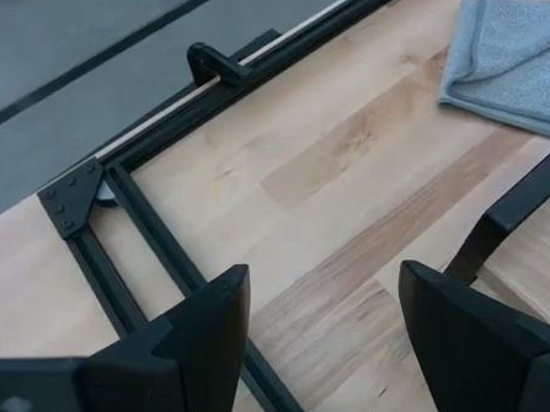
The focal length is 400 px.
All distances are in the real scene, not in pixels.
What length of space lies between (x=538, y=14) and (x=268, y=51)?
0.921 feet

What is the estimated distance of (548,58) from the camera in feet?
1.256

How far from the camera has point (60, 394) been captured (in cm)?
3.7

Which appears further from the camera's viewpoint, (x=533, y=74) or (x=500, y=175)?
(x=533, y=74)

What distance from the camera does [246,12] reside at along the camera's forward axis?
69.95 inches

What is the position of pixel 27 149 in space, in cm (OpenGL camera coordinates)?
(-96.0, 22.0, -156.6)

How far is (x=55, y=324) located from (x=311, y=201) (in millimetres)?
237

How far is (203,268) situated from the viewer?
1.109 ft

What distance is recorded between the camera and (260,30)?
1711 mm

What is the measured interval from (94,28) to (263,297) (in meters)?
1.966

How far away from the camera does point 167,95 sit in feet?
5.253

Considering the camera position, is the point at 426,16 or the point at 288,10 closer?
the point at 426,16

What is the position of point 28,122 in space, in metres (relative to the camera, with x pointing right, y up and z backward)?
(-0.996, 0.339, -1.634)

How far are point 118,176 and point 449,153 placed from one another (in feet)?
0.999

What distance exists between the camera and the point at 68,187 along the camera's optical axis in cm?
36.5

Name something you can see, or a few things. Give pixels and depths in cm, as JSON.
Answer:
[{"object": "grey folded cloth", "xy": [528, 60], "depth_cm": 38.4}]

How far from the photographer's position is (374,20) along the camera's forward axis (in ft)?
1.488

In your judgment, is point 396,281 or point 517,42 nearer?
point 396,281
